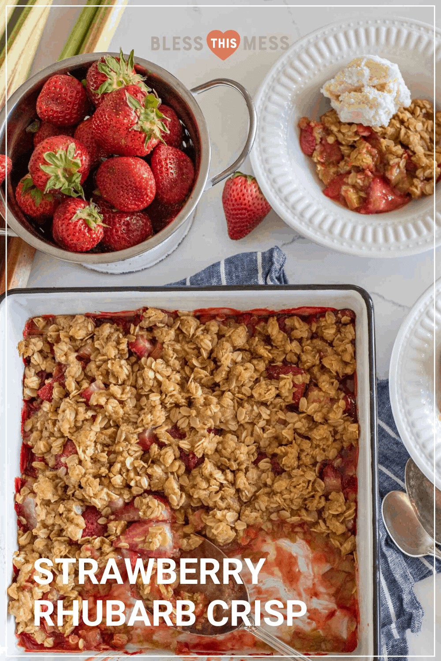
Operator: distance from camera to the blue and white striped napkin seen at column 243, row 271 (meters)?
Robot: 0.584
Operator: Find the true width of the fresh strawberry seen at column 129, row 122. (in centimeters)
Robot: 3.9
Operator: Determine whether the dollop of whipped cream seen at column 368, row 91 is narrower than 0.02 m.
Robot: no
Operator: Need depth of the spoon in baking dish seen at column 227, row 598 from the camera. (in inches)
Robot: 21.5
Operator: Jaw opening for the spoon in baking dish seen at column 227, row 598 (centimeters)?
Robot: 4.5
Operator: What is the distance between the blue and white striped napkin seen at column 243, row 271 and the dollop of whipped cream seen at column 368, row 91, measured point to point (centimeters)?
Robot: 13.6
